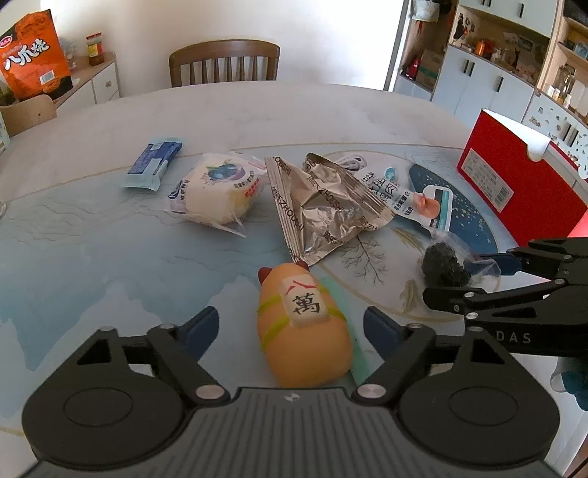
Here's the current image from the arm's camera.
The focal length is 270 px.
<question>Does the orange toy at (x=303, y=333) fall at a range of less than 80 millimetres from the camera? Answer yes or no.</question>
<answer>No</answer>
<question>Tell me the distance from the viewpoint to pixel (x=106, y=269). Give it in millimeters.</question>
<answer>187</answer>
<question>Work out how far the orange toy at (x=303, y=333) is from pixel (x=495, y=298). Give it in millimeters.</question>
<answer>110</answer>
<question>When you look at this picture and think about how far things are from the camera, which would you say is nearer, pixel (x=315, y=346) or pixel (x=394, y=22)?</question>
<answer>pixel (x=315, y=346)</answer>
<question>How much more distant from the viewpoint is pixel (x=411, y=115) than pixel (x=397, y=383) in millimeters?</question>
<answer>433</answer>
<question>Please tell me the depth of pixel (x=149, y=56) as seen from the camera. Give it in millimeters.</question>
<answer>804</answer>
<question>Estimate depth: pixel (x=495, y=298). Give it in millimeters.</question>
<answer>123</answer>
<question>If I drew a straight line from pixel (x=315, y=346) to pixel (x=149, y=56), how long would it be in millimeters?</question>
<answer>1211</answer>
